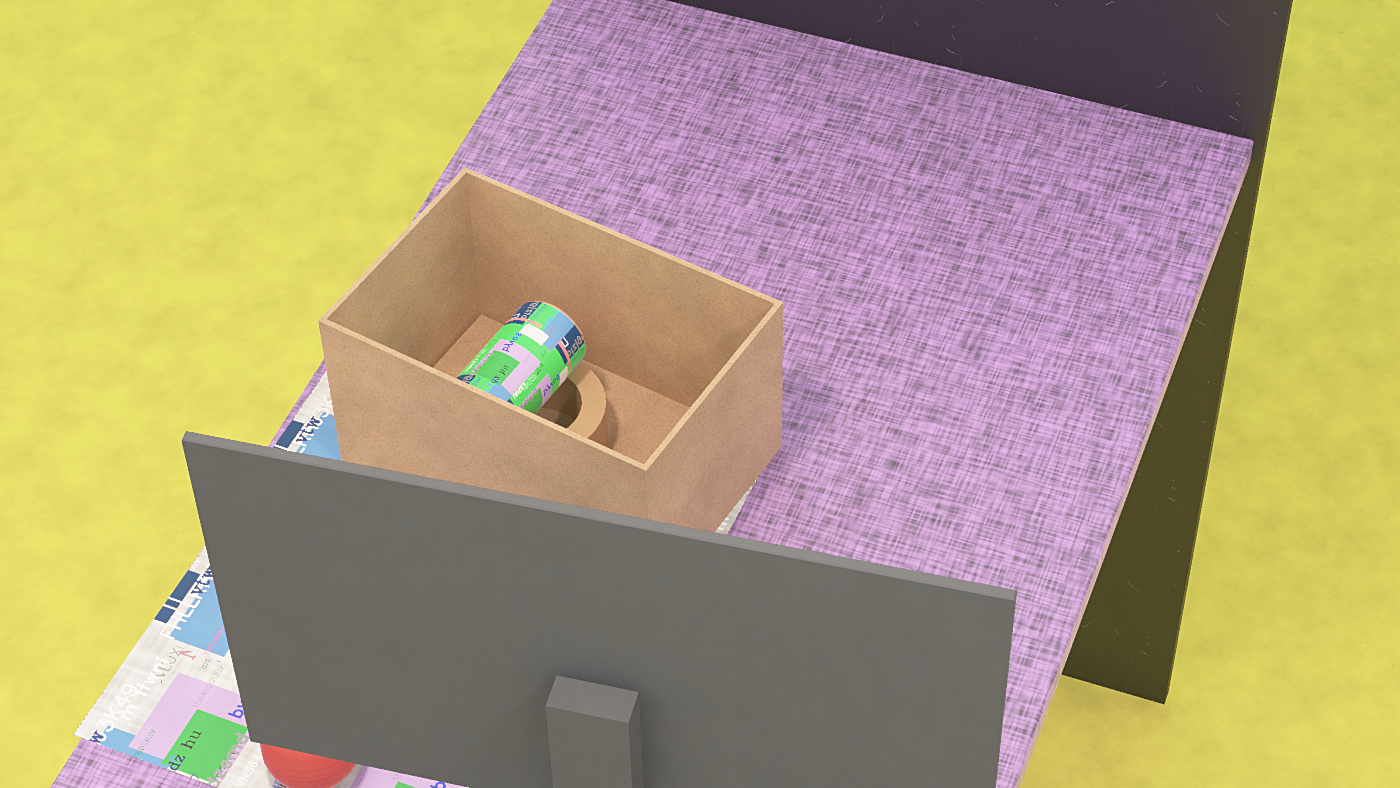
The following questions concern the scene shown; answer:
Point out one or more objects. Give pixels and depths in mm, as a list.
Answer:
- can (528, 356): 2253 mm

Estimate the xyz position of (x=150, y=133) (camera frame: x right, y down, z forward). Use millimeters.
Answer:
(-747, -354, 3873)

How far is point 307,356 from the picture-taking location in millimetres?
3591

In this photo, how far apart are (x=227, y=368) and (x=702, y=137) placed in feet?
3.850

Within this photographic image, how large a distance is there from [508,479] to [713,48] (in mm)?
624

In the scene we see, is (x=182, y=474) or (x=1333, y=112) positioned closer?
(x=182, y=474)

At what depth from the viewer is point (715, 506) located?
2.256 m

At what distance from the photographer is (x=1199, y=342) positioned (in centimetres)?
278.2

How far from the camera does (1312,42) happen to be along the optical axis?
396.0 cm

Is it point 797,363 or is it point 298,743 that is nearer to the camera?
point 298,743

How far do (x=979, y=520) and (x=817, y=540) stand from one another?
0.432 ft

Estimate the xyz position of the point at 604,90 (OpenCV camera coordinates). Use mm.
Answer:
(-88, -280, 2633)

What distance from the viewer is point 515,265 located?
2364mm

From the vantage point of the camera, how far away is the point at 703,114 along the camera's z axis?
102.72 inches

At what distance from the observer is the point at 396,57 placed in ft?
13.023

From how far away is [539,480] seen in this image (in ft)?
7.174

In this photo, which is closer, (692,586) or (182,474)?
(692,586)

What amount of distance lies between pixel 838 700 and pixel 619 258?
600 millimetres
